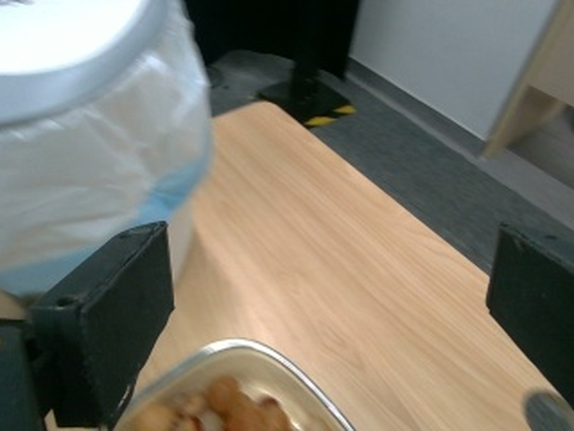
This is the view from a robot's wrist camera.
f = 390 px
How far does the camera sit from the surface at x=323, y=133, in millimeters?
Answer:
I'd say 1566 mm.
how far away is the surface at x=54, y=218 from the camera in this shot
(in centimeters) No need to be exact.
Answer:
The depth is 22 cm.
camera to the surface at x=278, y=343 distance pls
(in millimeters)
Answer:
Maybe 370 mm.
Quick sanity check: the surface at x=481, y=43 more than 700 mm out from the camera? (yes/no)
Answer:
yes
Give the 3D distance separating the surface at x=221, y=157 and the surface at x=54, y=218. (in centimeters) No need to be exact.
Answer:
About 34 cm.
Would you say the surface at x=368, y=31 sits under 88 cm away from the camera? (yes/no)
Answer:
no
